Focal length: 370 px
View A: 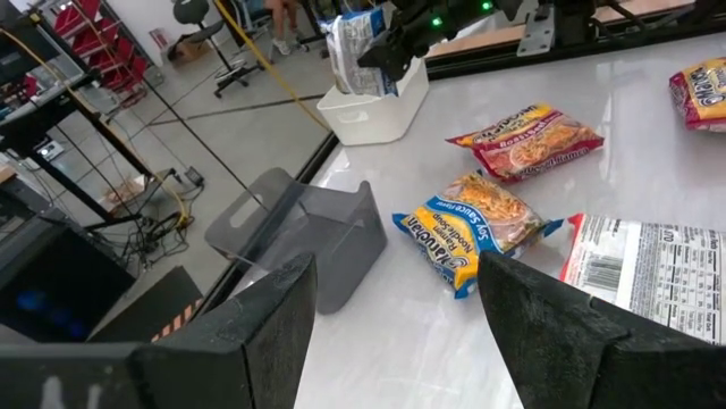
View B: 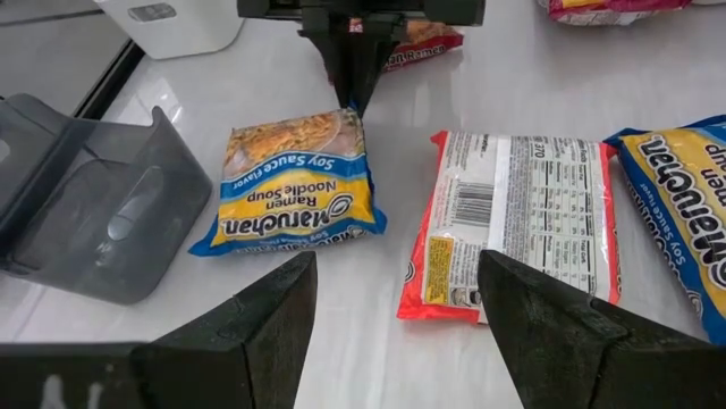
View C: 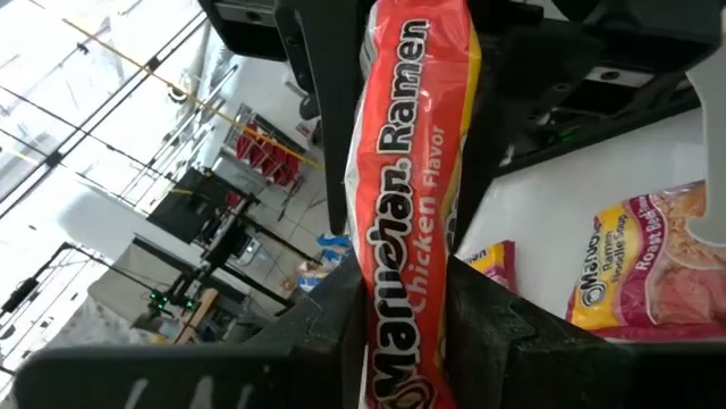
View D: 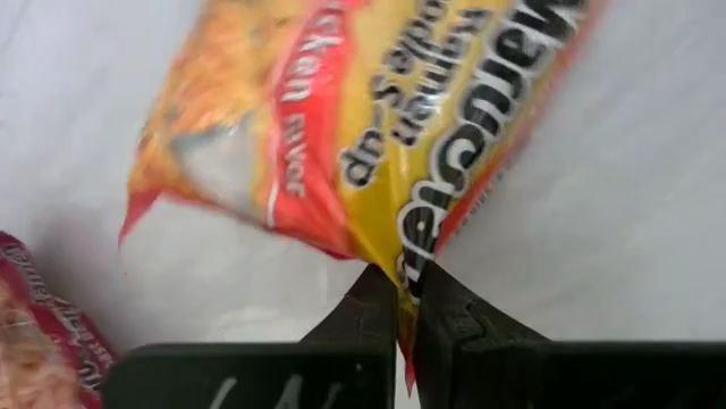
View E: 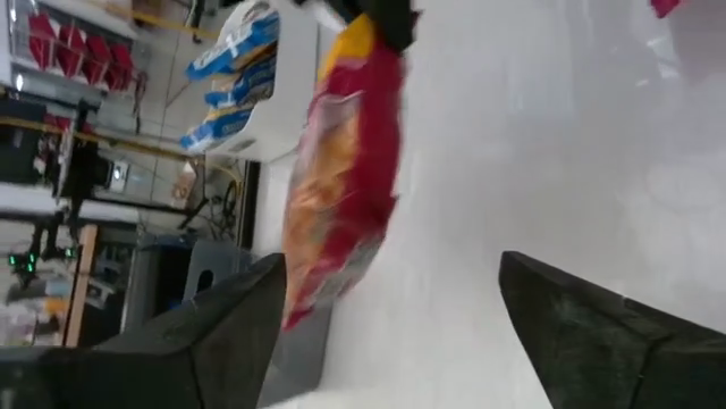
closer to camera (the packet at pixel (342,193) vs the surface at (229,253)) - The packet at pixel (342,193).
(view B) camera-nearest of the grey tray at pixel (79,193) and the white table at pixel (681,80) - The white table.
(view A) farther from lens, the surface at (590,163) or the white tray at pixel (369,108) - The white tray at pixel (369,108).
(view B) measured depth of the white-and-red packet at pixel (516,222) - 21 centimetres.
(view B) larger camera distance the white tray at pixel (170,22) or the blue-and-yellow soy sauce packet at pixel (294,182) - The white tray.
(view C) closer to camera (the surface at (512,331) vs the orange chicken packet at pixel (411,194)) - The surface at (512,331).
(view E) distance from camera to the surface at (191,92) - 388 centimetres.
